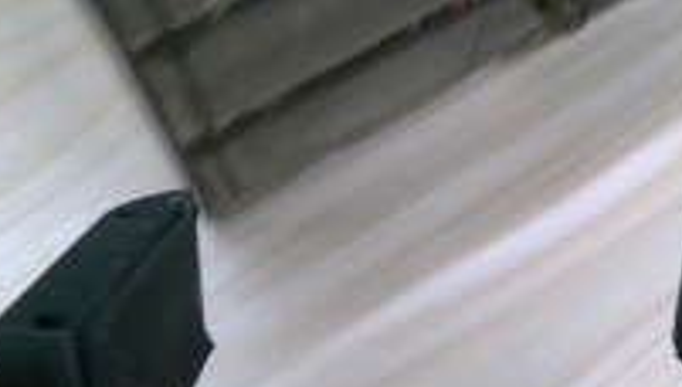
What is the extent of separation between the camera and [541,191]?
192mm

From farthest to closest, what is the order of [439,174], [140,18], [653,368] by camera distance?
[439,174]
[653,368]
[140,18]

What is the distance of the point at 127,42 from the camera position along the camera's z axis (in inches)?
4.65

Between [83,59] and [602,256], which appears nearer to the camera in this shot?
[602,256]

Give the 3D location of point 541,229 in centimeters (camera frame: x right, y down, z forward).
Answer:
(5.2, 0.9, 18.9)

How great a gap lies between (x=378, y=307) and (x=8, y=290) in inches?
3.62

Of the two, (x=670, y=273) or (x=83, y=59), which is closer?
(x=670, y=273)

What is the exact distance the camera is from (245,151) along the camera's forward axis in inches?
6.58

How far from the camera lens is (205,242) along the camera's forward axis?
18.9 cm

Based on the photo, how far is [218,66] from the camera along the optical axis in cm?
13.8

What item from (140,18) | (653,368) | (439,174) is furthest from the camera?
(439,174)

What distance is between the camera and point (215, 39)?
0.131 metres

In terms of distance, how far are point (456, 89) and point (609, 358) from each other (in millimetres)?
82

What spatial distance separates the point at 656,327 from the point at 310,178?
3.79 inches

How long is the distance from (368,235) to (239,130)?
0.048 m

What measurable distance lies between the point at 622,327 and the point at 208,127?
111 millimetres

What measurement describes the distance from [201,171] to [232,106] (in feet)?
0.064

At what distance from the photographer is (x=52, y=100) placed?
20.6 cm

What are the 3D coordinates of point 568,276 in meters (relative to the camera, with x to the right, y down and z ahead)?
(0.058, 0.021, 0.183)

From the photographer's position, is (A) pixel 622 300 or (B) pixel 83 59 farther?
(B) pixel 83 59

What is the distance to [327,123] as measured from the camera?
180mm

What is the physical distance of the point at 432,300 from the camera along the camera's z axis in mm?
182

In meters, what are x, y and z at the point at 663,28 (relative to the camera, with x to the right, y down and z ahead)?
(0.094, -0.048, 0.211)
